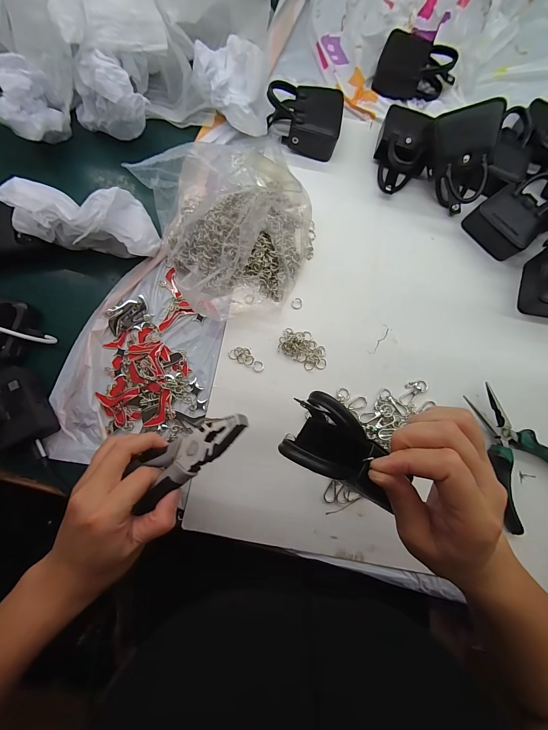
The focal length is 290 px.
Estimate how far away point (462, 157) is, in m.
0.330
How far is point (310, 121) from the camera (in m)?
0.361
